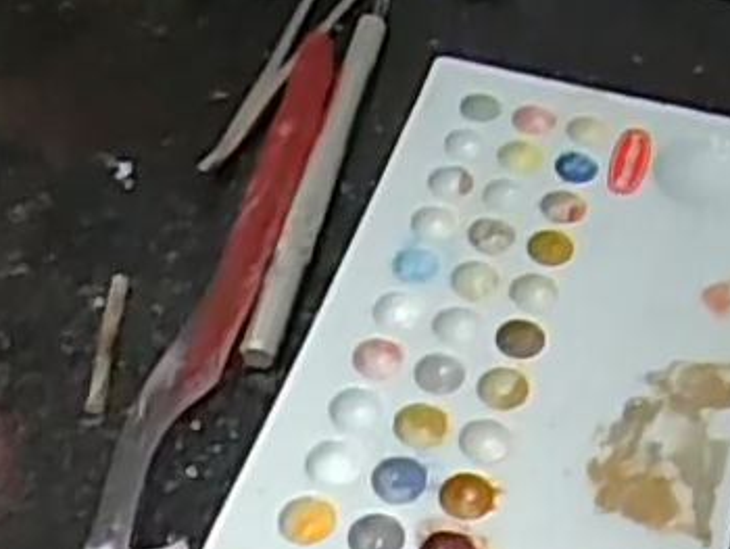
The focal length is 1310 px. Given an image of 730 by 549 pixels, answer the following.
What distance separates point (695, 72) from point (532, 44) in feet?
0.14

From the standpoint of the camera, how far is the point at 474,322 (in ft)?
0.91

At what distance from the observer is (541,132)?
31.8cm

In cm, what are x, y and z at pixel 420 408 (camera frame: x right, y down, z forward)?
(1.1, 2.7, 26.3)

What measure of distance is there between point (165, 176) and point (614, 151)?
10.7cm

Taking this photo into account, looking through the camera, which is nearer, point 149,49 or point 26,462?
point 26,462

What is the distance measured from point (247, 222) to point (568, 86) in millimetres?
88

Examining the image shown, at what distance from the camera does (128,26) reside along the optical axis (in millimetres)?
367

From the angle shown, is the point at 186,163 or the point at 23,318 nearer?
the point at 23,318

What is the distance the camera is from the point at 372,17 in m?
0.35

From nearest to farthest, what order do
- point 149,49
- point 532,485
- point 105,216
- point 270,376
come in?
point 532,485, point 270,376, point 105,216, point 149,49

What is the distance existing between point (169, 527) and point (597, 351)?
93mm

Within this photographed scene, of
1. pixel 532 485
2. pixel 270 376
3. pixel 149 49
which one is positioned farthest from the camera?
pixel 149 49

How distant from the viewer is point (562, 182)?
305 millimetres

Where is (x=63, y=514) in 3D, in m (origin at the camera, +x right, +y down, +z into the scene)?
(-0.058, 0.046, 0.258)

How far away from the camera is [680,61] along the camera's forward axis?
0.35m

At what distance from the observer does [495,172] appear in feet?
1.01

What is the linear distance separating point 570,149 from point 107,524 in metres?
0.14

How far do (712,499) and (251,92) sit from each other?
0.531 feet

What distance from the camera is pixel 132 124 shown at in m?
0.34

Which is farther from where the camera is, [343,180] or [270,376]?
[343,180]

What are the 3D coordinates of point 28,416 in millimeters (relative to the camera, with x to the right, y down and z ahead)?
(-68, 29, 276)

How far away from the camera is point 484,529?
0.24 metres
